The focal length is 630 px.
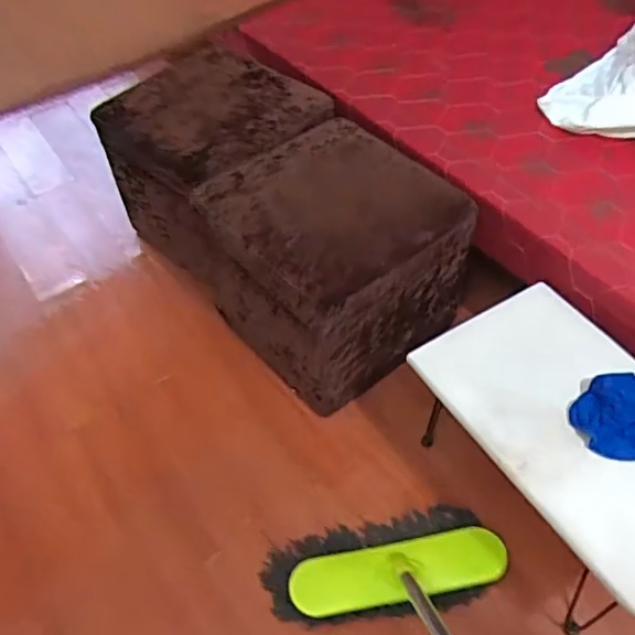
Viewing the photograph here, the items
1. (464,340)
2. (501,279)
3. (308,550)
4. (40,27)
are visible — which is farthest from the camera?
(40,27)

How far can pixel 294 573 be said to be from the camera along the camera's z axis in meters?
1.07

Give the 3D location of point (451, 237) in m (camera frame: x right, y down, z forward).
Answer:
(0.247, -0.148, 1.170)

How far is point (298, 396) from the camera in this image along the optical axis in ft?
4.35

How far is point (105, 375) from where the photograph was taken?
4.512 feet

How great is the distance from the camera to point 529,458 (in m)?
0.93

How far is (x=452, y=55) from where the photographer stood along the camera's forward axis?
1419 millimetres

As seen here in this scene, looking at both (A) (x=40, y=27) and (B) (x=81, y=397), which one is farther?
(A) (x=40, y=27)

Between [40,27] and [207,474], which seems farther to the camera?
[40,27]

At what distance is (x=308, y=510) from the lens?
1.22 m

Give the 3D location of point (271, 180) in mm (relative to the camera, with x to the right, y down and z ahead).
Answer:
(-87, -260, 1198)

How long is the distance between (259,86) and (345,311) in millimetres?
605

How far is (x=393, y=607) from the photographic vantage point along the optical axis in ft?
3.45

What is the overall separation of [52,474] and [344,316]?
68.9cm

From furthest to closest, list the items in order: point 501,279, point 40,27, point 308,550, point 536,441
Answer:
point 40,27 → point 501,279 → point 308,550 → point 536,441

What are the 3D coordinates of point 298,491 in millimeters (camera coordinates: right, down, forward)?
(-38, 341, 1242)

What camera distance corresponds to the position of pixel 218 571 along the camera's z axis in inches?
45.61

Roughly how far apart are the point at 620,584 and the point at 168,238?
114.1 cm

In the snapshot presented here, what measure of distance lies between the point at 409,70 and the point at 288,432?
832 millimetres

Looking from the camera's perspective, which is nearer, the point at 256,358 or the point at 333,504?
the point at 333,504

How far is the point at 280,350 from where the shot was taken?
4.162ft

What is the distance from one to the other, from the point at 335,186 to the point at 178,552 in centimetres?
73.1

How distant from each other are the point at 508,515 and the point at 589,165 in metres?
0.68
